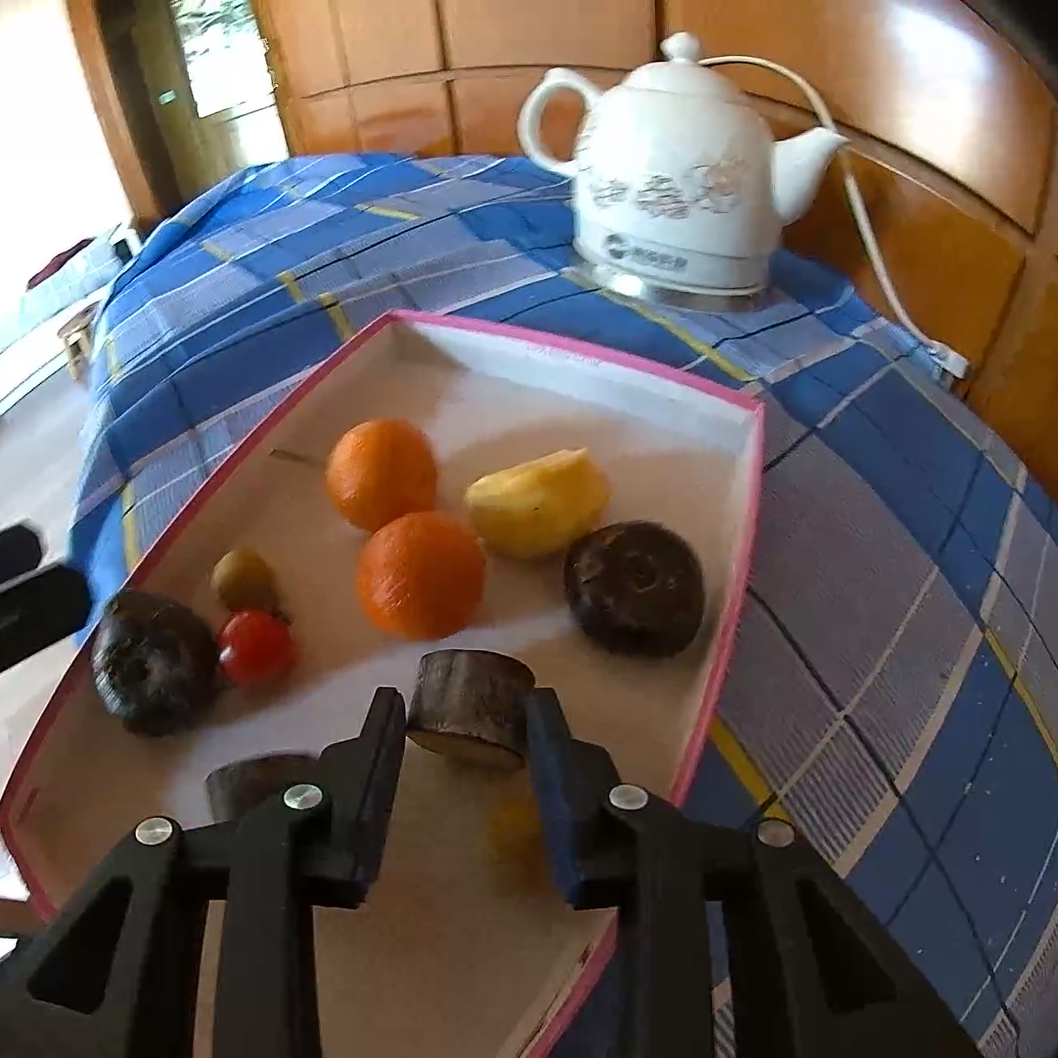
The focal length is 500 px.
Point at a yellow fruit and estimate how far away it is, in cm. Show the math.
Pixel: (539, 504)
Edge pixels: (525, 462), (555, 554)
Size in the image = sqrt((555 - 525)^2 + (554 - 462)^2) = 97 px
True size ≈ 3.1 cm
Distance = focal length * true size / size in the image = 500 * 3.1 / 97 = 16.0 cm
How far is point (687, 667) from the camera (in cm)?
14.8
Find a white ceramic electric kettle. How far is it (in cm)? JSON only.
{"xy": [678, 163], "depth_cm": 19.8}
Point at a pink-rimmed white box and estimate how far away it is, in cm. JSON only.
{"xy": [739, 521], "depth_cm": 15.2}
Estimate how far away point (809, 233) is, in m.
0.289
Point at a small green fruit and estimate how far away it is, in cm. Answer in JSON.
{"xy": [242, 577], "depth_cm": 16.2}
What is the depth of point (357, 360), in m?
0.228
